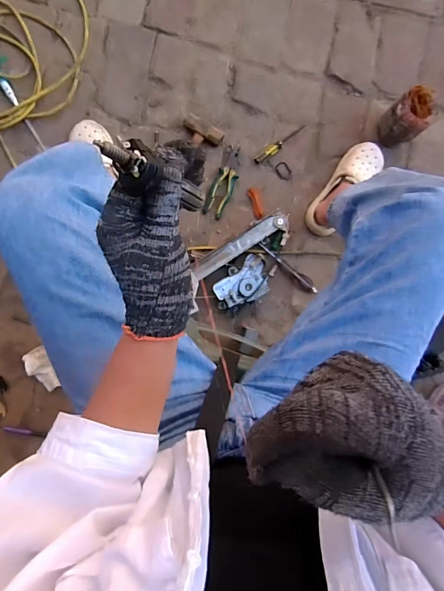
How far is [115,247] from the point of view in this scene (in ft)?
0.91

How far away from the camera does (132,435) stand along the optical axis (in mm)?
322

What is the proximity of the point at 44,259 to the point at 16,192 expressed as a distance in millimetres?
93

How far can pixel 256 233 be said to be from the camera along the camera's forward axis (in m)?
0.91

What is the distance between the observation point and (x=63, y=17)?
0.90 meters

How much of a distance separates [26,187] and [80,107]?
1.856ft

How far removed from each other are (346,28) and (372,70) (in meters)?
0.13

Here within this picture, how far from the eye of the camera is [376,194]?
24.03 inches

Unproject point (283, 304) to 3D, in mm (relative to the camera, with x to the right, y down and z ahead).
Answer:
(154, 23, 936)

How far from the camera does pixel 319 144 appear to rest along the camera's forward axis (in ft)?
3.04

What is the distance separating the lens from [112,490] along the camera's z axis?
12.01 inches

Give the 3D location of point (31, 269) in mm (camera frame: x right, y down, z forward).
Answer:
(-225, -31, 435)

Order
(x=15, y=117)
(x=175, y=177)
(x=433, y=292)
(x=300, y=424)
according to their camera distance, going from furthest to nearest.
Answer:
(x=15, y=117) > (x=433, y=292) > (x=175, y=177) > (x=300, y=424)

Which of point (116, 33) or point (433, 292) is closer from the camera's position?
point (433, 292)

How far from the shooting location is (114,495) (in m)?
0.30

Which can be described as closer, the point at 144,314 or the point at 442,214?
the point at 144,314

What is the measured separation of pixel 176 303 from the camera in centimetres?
29.1

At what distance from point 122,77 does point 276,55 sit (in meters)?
0.39

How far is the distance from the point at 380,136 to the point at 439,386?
64.5 cm

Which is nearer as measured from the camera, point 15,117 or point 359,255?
point 359,255

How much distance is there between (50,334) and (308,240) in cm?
66.5

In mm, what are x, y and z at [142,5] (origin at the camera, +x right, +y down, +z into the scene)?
(-197, -723, 912)

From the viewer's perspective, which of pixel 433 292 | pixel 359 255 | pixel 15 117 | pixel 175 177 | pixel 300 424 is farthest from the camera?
pixel 15 117
